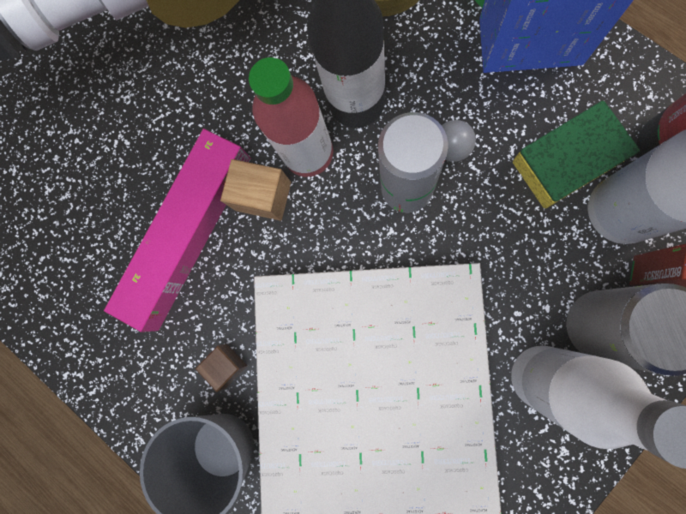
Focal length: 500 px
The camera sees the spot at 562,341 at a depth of 47.6 cm.
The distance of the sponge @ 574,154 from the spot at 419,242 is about 16.4 cm.
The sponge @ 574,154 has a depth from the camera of 45.9 cm.
